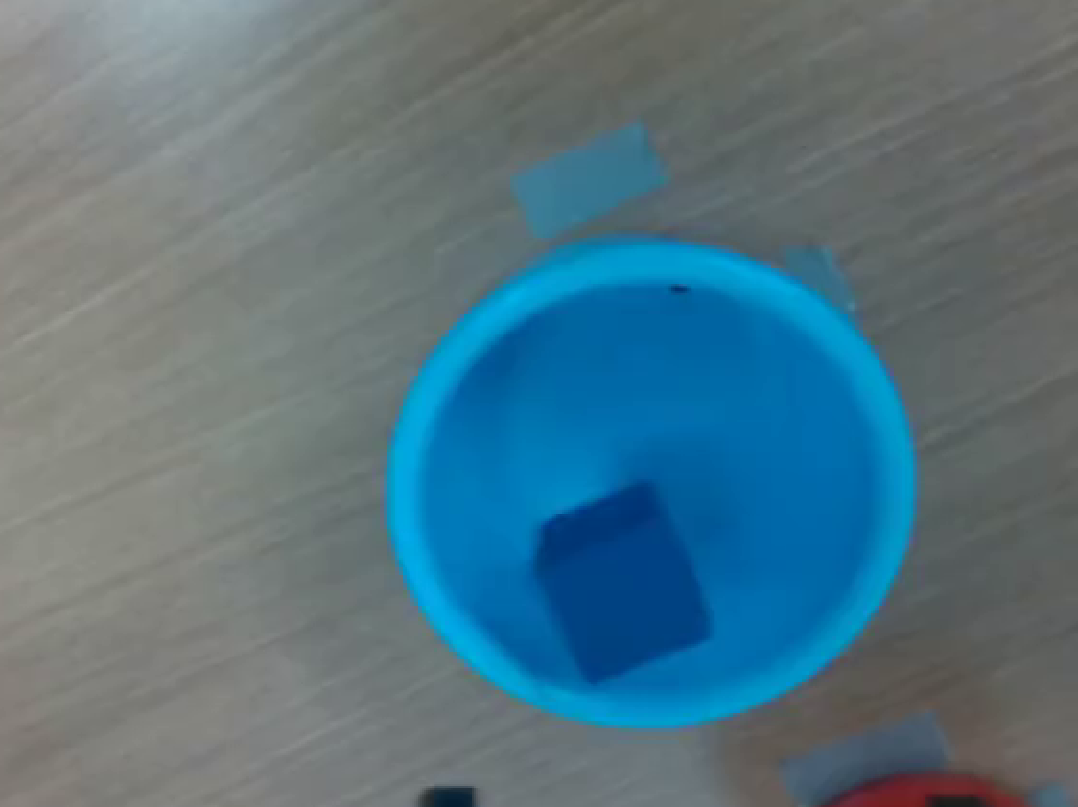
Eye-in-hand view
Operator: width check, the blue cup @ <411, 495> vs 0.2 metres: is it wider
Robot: no
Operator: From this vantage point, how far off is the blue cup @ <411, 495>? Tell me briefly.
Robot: Roughly 0.233 metres from the viewpoint.
